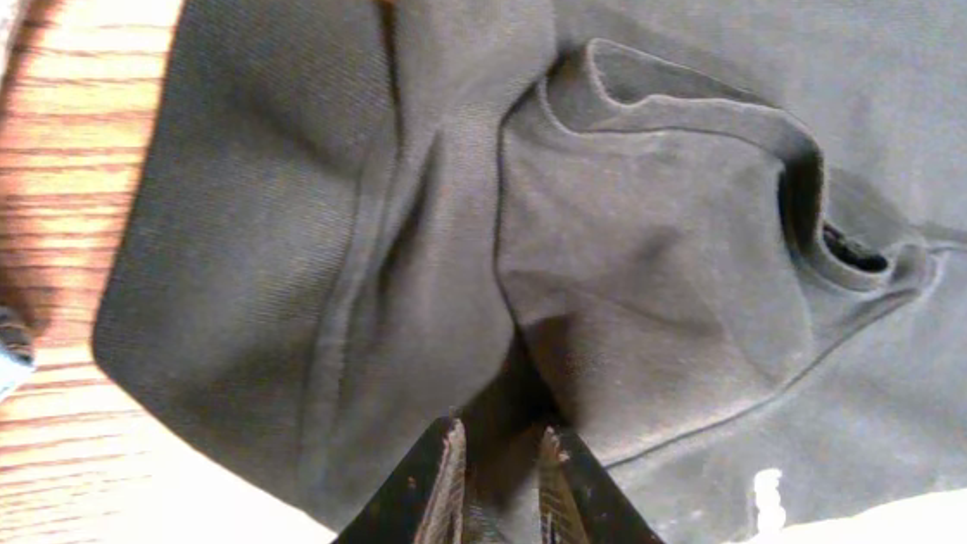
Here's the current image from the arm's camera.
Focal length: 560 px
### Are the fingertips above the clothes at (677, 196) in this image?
No.

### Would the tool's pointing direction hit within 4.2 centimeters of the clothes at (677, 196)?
No.

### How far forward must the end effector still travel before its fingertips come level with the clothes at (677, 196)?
Moving straight along its axis, the tool tip reaches the level of the clothes at (677, 196) after 3.9 inches.

